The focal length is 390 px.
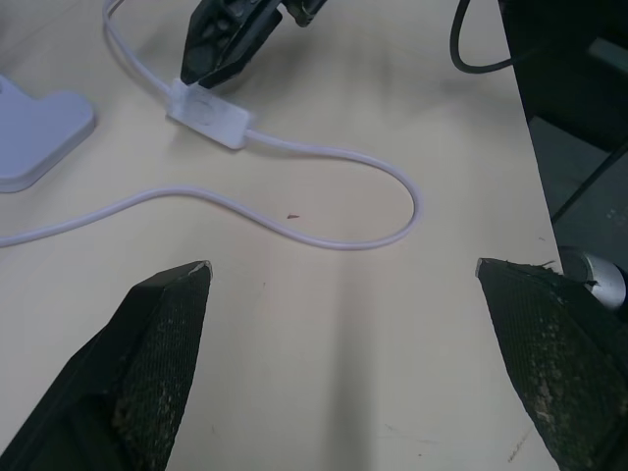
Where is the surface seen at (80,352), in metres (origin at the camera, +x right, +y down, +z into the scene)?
(-0.038, 0.019, 0.063)

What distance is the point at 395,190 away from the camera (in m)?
0.240

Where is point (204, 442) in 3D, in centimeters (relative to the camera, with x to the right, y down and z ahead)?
(-4.0, 7.5, 14.0)

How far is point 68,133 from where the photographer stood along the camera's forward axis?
0.692ft

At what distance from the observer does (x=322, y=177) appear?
238mm

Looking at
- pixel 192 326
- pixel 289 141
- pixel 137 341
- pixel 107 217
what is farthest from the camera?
pixel 289 141

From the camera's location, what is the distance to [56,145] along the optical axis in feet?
0.675

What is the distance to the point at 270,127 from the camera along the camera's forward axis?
256 millimetres

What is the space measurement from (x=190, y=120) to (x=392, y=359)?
18.1cm

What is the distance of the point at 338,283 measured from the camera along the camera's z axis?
0.197m

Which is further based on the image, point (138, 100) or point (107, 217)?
point (138, 100)

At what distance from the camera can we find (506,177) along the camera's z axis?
26.4cm

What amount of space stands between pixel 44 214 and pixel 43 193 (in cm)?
1.5

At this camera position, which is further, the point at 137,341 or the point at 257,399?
the point at 257,399

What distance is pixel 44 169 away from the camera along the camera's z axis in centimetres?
20.5

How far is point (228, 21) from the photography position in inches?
8.24

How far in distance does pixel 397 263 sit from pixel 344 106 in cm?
13.3

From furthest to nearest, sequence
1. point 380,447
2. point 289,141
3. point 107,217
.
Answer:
point 289,141 → point 107,217 → point 380,447

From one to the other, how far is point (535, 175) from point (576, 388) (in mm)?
243

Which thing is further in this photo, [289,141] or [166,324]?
[289,141]

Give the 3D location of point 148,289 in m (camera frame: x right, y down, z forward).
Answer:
(-0.032, 0.010, 0.076)

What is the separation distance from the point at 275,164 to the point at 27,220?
5.23 inches

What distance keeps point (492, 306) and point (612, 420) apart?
3.8 centimetres
